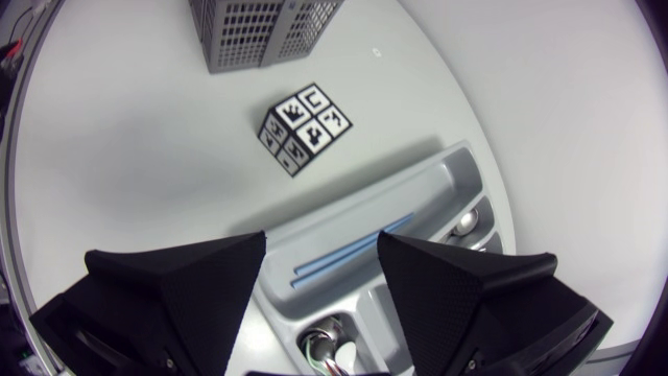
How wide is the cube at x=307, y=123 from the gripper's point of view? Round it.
Roughly 8 centimeters.
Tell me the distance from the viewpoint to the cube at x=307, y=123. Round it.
Roughly 21 centimeters.
